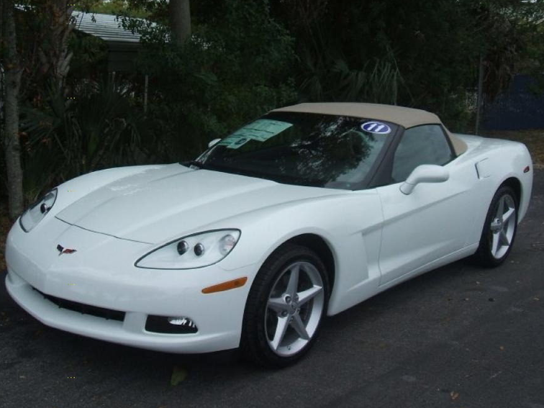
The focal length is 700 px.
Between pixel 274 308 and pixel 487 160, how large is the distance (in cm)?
267

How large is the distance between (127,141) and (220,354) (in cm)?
434

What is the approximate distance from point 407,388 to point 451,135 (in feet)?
8.77

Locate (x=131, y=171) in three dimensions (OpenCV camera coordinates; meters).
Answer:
(-1.01, -0.23, 5.05)

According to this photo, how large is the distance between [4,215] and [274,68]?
11.2ft

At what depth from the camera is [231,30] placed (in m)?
7.90

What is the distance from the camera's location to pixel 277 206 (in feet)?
12.9

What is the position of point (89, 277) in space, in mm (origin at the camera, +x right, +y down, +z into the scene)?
(-917, 372, 3498)

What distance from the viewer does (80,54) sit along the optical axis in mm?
8939

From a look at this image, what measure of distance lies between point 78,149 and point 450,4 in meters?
7.06

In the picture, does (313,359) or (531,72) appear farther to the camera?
(531,72)

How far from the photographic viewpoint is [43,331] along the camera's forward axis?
4.28 meters

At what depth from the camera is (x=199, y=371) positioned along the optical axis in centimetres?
382

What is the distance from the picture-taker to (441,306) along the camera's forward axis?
4.99 meters

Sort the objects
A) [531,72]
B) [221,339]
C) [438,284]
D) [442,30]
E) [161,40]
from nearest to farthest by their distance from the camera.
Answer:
[221,339] → [438,284] → [161,40] → [442,30] → [531,72]

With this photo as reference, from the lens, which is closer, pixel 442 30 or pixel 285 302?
pixel 285 302

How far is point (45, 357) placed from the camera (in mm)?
3938

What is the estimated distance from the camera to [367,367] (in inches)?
156

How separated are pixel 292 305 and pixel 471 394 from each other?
41.1 inches

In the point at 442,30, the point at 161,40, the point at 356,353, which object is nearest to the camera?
the point at 356,353

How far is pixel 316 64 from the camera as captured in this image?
11194 mm

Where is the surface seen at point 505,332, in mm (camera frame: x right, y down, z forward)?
(1508, 829, 4522)

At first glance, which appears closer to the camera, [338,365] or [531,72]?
[338,365]
